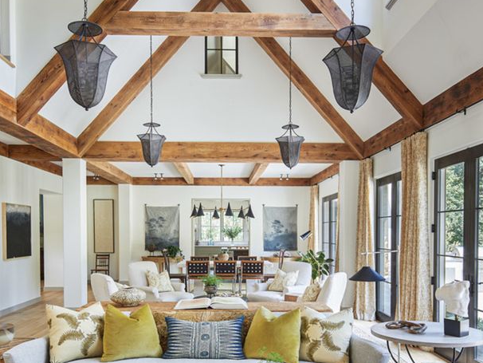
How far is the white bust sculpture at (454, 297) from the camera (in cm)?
389.3
